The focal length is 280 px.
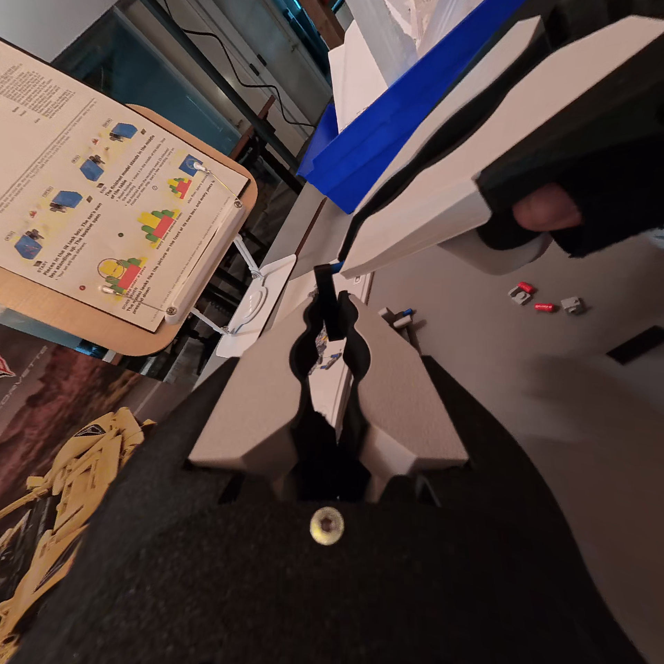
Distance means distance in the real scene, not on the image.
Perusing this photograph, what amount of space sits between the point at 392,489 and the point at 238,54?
18.286 ft

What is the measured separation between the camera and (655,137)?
6.6 centimetres

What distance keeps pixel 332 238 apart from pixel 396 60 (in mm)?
226

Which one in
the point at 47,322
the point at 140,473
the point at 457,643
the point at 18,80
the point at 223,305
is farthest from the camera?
the point at 223,305

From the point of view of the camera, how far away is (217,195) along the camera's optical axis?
0.434 metres

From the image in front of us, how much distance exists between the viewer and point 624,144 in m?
0.068

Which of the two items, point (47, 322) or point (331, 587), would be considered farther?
point (47, 322)

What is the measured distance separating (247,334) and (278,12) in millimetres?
6090

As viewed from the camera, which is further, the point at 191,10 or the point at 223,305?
the point at 191,10

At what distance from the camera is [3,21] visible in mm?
2445

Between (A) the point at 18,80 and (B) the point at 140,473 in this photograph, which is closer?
(B) the point at 140,473

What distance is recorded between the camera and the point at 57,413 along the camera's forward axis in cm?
29.0

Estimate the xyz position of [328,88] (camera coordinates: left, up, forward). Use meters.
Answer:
(0.069, 4.196, 4.804)

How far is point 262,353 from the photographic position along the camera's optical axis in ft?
0.319

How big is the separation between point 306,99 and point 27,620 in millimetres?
5930

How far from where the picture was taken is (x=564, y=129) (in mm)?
63

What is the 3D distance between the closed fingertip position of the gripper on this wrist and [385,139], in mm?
302

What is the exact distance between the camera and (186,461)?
64 millimetres

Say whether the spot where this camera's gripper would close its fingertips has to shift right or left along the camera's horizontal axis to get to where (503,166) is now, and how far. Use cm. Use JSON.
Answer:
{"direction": "right", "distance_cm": 4.4}

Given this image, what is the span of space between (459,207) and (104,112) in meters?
0.562

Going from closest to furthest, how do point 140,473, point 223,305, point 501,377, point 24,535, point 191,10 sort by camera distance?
point 140,473 → point 501,377 → point 24,535 → point 223,305 → point 191,10

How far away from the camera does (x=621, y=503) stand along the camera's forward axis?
121 millimetres

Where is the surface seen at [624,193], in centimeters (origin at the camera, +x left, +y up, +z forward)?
(-7.7, 3.6, 7.3)

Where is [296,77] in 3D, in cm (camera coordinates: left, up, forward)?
(55.9, 405.8, 443.8)

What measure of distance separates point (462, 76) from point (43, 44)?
182.51 inches

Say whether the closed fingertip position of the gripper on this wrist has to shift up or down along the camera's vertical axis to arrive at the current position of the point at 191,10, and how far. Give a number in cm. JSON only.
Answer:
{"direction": "up", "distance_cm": 399.0}

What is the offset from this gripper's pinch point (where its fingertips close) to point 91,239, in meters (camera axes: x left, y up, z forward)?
(0.323, 0.110, 0.221)
